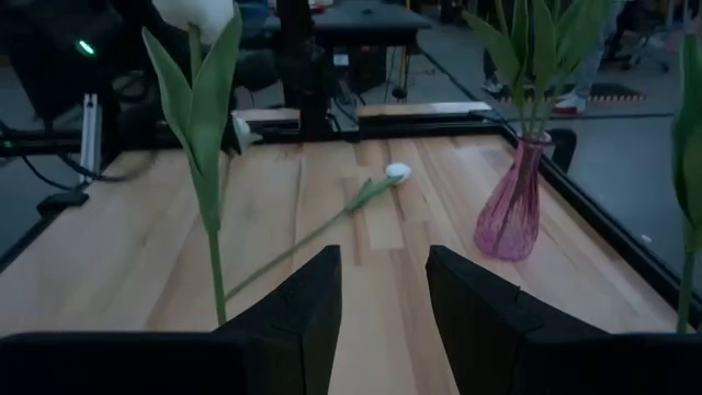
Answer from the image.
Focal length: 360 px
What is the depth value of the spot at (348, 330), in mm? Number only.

337

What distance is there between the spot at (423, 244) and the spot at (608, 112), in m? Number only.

3.251

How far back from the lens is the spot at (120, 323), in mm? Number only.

345

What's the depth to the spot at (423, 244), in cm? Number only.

43.7

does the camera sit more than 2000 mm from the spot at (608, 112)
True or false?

True

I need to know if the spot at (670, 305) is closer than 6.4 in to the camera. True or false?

False

